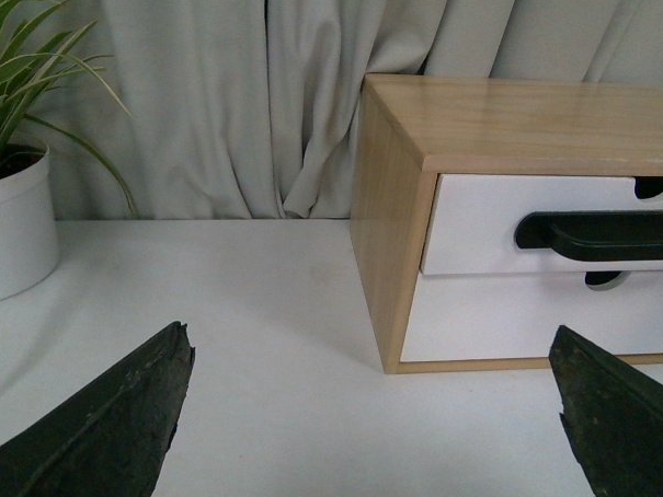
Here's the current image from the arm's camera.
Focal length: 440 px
Give me the range from the camera to the handle @ (x=594, y=235).
A. 0.61 metres
B. 0.30 metres
B.
Say the depth of point (x=303, y=256).
A. 1.23 metres
B. 0.83 metres
C. 0.56 metres
D. 0.37 metres
C.
What is the depth value of point (x=443, y=287)?
A. 0.15 metres
B. 0.34 metres
C. 0.07 metres
D. 0.74 metres
B.
Looking at this photo, would you say point (x=573, y=166) is nearer to the camera than point (x=464, y=334)?
A. No
B. Yes
B.
Am I right that point (x=267, y=297) is closer to the camera than point (x=510, y=496), or not?
A. Yes
B. No
B.
Guess how far point (x=475, y=305) is from the lens.
A. 0.35 metres
B. 0.62 metres
A.
